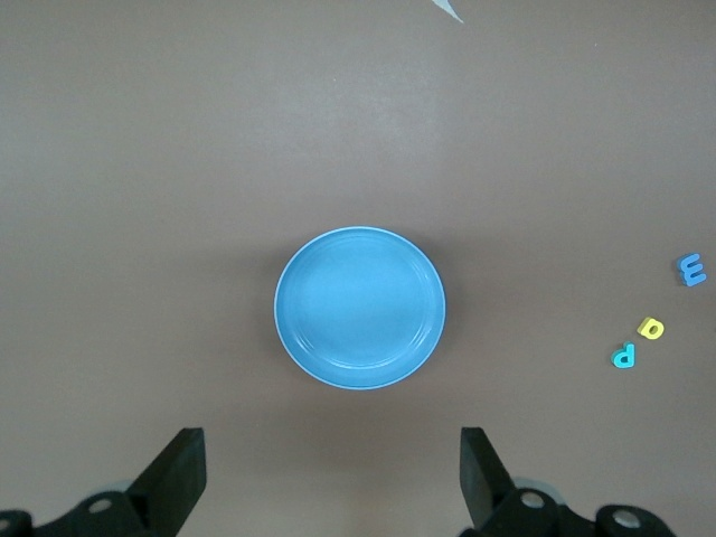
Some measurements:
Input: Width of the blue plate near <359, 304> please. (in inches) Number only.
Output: 7.7
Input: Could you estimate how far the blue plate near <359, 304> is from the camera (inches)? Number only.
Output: 20.4
